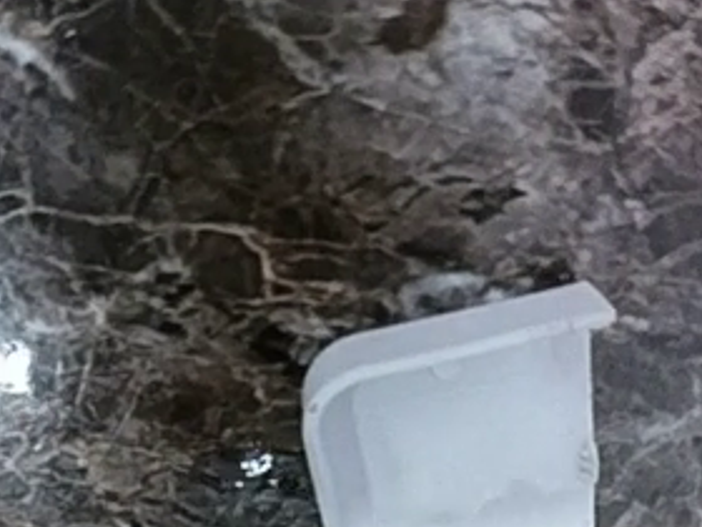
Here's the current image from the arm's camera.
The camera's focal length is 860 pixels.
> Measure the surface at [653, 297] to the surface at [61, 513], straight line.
Best guess: 8 cm.
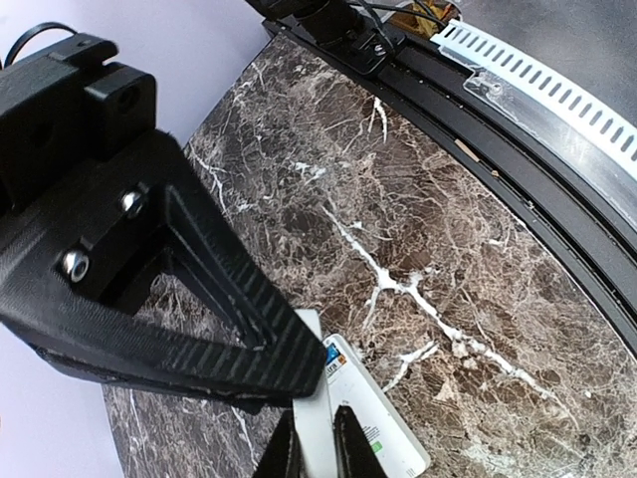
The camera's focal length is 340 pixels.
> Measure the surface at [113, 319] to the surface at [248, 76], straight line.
Best guess: 51 cm.
